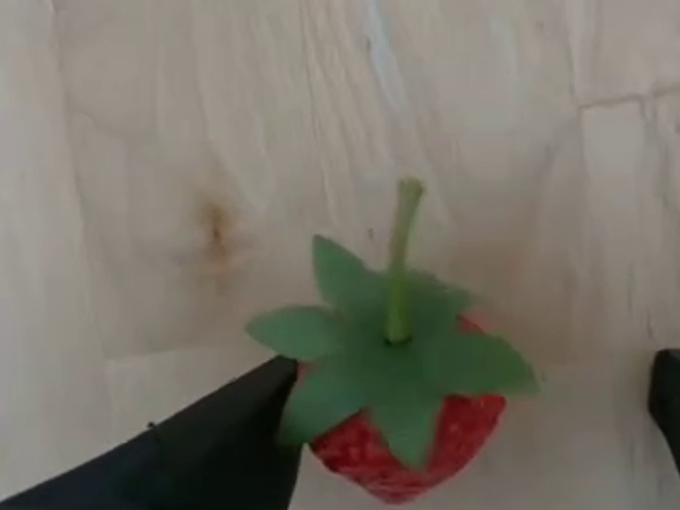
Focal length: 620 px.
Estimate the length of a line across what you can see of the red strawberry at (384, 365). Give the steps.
Actual size ≈ 4.3 cm
Edge pixels: (314, 249), (450, 476)
Apparent size = √((450 - 314)² + (476 - 249)²) = 265 px
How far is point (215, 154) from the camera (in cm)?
11.9
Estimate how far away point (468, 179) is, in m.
0.114
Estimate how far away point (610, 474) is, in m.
0.114
